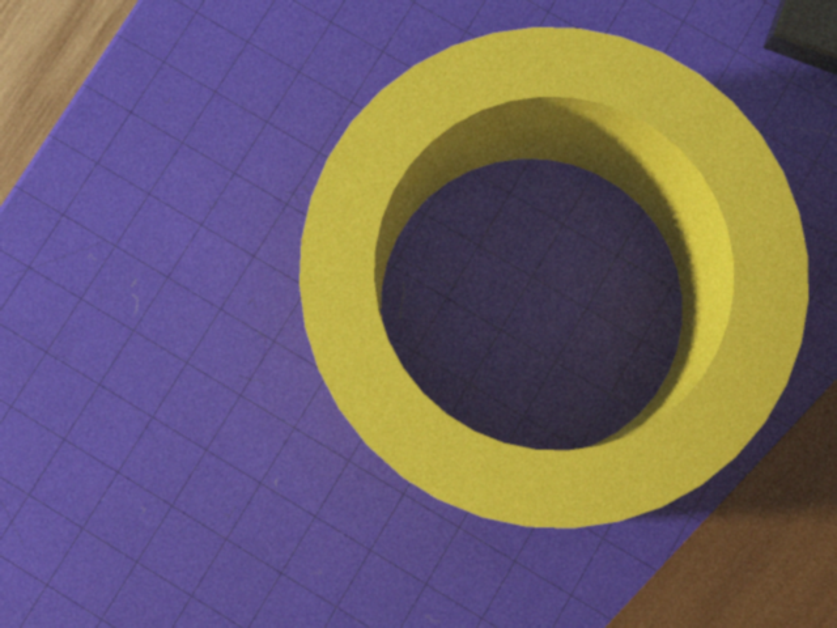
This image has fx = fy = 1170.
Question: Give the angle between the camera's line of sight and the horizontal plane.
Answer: 81°

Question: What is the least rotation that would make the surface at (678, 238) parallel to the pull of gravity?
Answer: 0°

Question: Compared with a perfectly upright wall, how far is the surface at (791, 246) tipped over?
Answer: 90°

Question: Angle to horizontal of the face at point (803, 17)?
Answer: 0°

